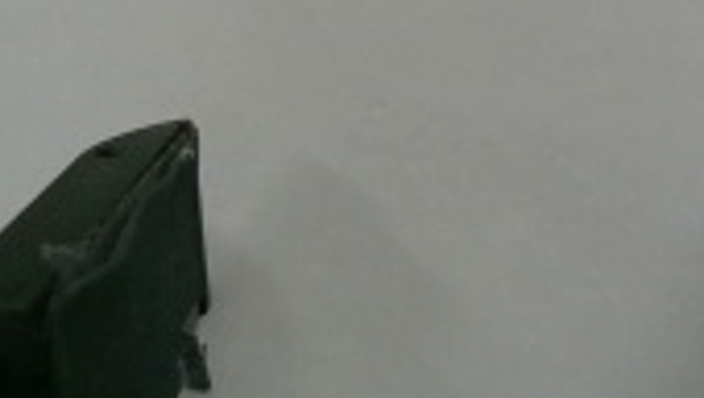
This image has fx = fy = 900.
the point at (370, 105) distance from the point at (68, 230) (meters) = 0.069
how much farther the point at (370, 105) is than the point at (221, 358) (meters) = 0.022
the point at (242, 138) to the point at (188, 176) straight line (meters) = 0.039
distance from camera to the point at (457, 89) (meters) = 0.138
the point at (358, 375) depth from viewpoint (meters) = 0.121
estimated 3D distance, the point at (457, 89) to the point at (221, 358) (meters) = 0.054
